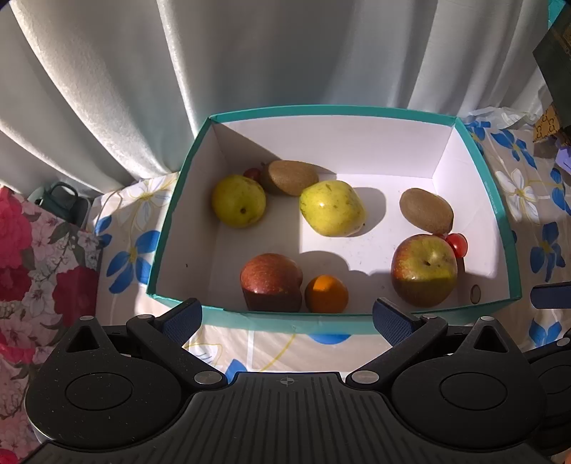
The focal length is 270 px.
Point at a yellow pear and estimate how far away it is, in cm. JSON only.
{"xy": [334, 210], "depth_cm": 25.8}
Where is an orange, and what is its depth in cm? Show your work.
Position in the image: (326, 292)
Edge pixels: (304, 293), (348, 293)
Apparent size = 348 - 304 = 44 px
Actual size: about 4.1 cm
Depth = focal length * actual size / apparent size = 270 * 4.1 / 44 = 25.2 cm
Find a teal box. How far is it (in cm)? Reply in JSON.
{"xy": [387, 152], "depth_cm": 29.4}
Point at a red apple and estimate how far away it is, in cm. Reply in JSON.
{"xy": [423, 268], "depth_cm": 21.5}
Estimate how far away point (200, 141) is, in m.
0.258
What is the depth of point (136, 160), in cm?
33.4
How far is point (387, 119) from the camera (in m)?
0.252
